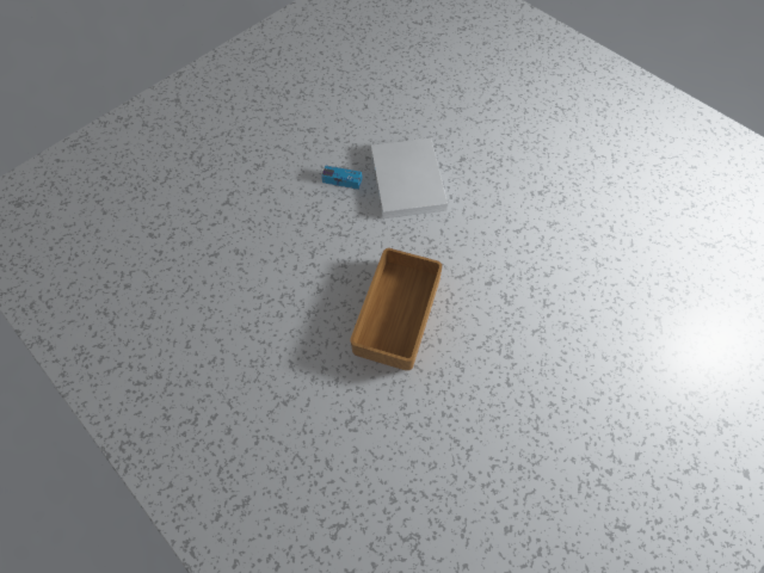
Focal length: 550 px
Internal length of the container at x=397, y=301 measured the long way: 14.6 centimeters
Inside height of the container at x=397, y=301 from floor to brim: 3.4 centimeters
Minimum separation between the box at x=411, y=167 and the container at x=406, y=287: 7.5 centimeters
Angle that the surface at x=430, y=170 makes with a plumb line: 90°
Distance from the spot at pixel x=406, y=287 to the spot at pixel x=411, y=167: 20.4 centimeters
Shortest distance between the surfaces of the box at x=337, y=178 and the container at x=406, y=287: 13.9 centimeters
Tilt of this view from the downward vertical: 28°
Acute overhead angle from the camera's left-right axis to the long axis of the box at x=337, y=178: 14°
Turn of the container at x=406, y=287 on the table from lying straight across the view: 72°
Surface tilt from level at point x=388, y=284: 0°
